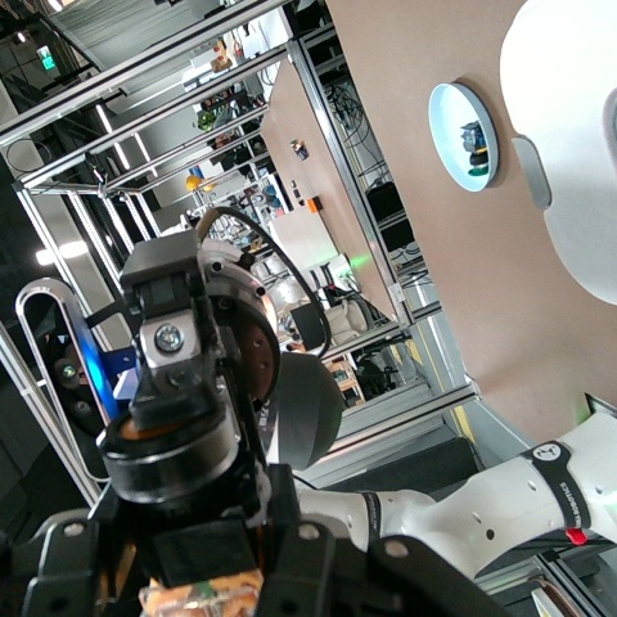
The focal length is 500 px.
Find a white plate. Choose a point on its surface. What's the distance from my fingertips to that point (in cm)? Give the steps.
Where the fingertips would meet: pixel (208, 491), depth ≈ 16.4 cm
White plate: pixel (456, 106), depth ≈ 77.6 cm
Forward = object depth − fingertip depth = 77.6 − 16.4 = 61.2 cm
Right of the fingertips ≈ 35.0 cm
Down from the fingertips ≈ -38.1 cm
Total distance = √(forward² + right² + down²) = √(61.2² + 35.0² + (-38.1)²) = 80.1 cm
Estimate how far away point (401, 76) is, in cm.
96.1
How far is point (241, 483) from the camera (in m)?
0.133
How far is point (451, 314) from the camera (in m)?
1.324
